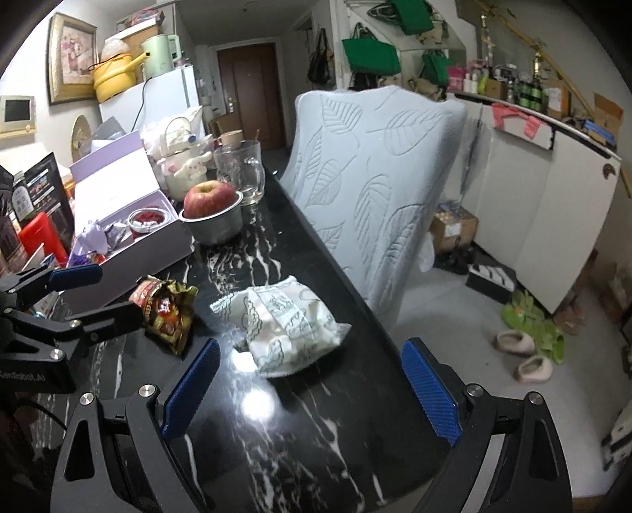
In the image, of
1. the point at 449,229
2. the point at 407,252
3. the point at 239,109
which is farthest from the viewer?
the point at 239,109

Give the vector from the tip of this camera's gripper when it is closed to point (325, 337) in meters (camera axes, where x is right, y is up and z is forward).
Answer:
(0.010, -0.014, 0.045)

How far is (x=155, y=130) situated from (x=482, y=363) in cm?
145.2

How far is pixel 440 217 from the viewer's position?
1277 mm

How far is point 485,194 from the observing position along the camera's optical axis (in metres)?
1.128

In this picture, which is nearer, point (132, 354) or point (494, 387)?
point (132, 354)

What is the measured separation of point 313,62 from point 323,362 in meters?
2.465

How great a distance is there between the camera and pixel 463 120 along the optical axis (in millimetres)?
209

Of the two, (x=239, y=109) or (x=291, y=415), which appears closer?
(x=291, y=415)

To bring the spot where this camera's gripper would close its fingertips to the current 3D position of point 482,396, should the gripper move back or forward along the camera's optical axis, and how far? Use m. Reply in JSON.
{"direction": "back", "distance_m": 0.068}

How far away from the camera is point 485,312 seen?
1020 millimetres

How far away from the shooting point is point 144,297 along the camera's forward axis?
192mm

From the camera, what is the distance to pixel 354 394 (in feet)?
0.545

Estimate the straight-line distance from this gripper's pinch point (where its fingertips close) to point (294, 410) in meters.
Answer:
0.076

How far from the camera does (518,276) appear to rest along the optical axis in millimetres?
1029

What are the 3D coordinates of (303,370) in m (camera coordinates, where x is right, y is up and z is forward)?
(-0.006, -0.082, 0.185)

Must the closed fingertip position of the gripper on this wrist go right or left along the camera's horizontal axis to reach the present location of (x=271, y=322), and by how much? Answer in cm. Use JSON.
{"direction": "left", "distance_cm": 2.9}

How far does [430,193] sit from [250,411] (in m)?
0.321

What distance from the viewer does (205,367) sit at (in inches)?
3.70

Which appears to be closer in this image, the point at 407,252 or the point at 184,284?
the point at 184,284

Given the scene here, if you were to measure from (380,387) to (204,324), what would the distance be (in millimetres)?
177

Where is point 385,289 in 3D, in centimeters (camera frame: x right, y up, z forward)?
(11.9, -3.3, 37.9)

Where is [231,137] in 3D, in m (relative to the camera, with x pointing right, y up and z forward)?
(-0.301, 0.496, 0.786)

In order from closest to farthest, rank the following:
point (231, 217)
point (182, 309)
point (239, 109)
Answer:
point (182, 309) → point (231, 217) → point (239, 109)

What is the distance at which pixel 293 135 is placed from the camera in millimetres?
3418

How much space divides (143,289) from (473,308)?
4.376 feet

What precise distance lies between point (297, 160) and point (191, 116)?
316 millimetres
